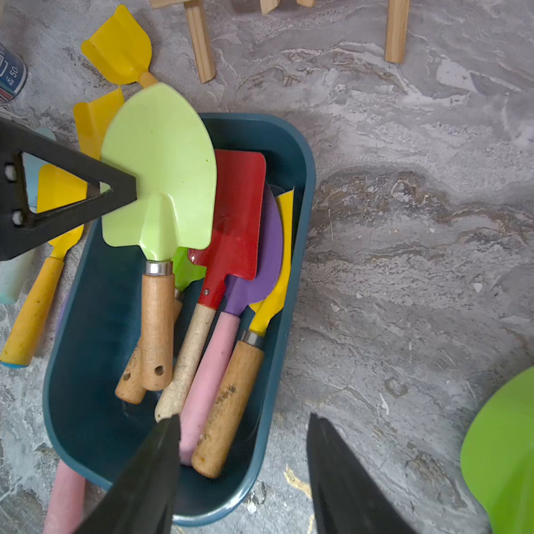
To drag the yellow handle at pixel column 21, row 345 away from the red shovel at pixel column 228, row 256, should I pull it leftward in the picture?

yes

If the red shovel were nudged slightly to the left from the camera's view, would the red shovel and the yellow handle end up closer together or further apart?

closer together

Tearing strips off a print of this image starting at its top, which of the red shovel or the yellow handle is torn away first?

the red shovel

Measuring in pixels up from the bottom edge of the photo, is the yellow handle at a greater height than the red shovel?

no

